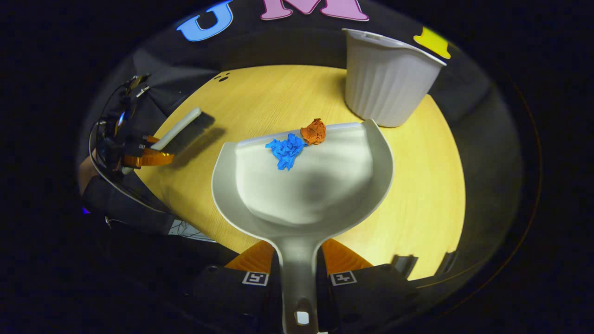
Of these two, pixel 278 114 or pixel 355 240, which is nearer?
pixel 355 240

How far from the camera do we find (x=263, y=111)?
30.0cm

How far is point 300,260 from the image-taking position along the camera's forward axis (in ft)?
0.29

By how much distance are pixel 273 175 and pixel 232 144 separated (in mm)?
82

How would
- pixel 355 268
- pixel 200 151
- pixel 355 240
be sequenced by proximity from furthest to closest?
pixel 200 151 > pixel 355 240 > pixel 355 268

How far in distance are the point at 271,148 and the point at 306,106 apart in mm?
167

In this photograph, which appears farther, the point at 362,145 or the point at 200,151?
the point at 200,151

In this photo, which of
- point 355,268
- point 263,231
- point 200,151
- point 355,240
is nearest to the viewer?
point 355,268

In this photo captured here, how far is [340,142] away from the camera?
0.568ft

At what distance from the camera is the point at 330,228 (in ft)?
0.42

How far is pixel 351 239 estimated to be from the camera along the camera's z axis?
17.8 centimetres

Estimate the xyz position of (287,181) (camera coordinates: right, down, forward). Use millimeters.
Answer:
(-12, 15, 174)

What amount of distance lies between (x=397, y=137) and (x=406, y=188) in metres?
0.12

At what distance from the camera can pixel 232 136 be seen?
0.909 ft

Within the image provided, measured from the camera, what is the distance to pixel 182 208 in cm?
22.0

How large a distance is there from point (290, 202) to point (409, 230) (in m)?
0.20

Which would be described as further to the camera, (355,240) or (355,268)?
(355,240)

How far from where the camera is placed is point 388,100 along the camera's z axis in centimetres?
18.4

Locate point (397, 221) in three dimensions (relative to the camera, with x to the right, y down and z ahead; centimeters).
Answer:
(15.1, 8.9, 17.7)

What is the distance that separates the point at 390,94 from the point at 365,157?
135mm

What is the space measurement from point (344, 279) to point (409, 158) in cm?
25.7

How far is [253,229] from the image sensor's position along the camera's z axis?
0.412ft

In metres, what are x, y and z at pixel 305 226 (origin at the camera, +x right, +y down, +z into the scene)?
(0.008, 0.065, 0.144)
